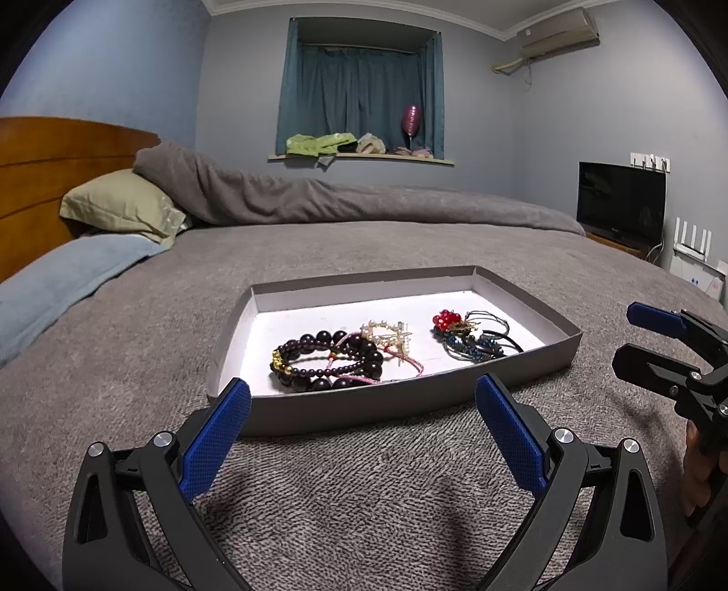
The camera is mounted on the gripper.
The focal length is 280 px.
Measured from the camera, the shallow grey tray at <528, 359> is 17.4 cm away.
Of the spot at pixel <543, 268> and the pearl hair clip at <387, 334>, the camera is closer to the pearl hair clip at <387, 334>.
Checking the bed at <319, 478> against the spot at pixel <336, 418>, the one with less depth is the bed at <319, 478>.
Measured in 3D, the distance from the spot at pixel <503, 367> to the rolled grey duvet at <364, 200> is 82.5 cm.
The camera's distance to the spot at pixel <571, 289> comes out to 35.8 cm.
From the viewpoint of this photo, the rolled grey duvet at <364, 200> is 89.7 cm away.
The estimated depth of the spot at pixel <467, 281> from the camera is 35.7 cm.
